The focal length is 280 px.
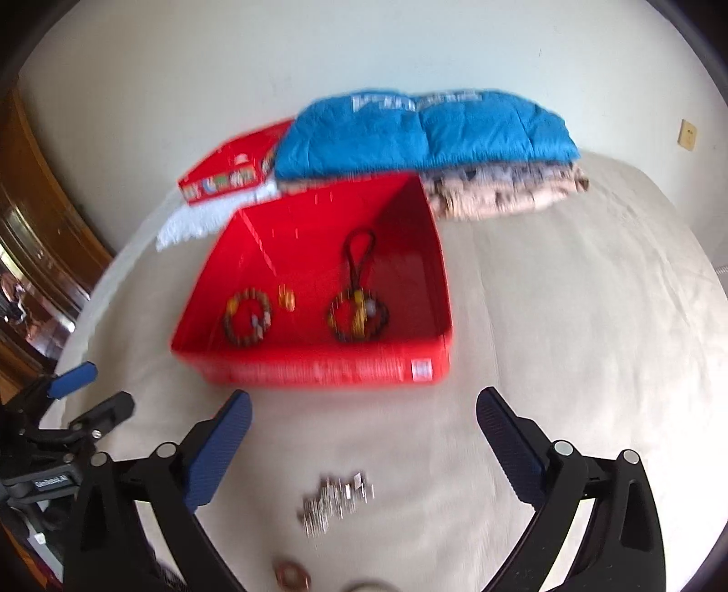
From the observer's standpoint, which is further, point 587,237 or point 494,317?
point 587,237

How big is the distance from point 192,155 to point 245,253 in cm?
61.7

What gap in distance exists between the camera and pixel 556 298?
9.56 inches

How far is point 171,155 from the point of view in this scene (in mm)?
645

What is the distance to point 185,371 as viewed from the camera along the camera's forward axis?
0.279 m

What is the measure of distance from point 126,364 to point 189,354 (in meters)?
0.233

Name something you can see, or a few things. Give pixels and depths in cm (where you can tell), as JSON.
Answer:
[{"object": "tray", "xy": [318, 369], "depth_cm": 20.6}, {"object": "brownish ring", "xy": [291, 576]}]

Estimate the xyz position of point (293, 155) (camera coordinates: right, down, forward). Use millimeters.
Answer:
(-109, -239, 376)

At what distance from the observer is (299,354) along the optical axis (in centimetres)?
19.0

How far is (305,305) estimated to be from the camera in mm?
302

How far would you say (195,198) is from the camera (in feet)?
1.620

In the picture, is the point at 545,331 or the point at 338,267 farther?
the point at 338,267

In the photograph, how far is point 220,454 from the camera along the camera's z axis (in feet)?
0.247

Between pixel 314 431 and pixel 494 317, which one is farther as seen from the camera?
pixel 494 317

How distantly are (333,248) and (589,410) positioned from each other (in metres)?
0.336

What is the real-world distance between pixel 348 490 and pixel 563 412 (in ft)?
0.617

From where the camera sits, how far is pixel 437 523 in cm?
15.7

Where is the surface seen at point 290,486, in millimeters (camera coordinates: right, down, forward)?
(-60, 145, 192)
